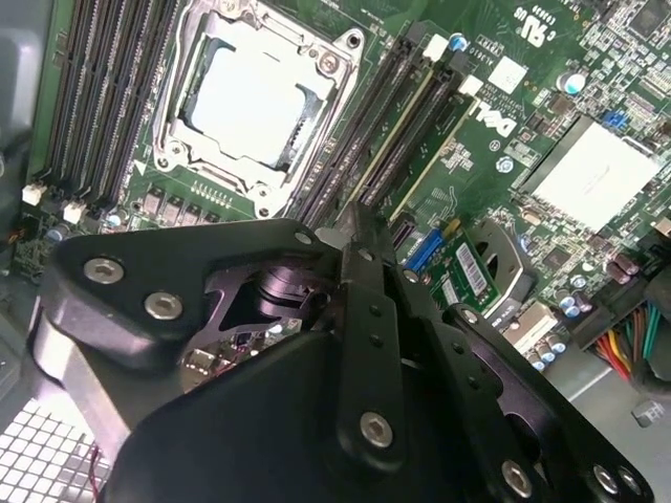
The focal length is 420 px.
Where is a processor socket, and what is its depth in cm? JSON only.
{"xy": [255, 94], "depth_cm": 18.4}
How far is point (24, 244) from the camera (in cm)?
23.9
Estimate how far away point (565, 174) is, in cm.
19.4
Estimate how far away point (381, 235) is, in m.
0.152
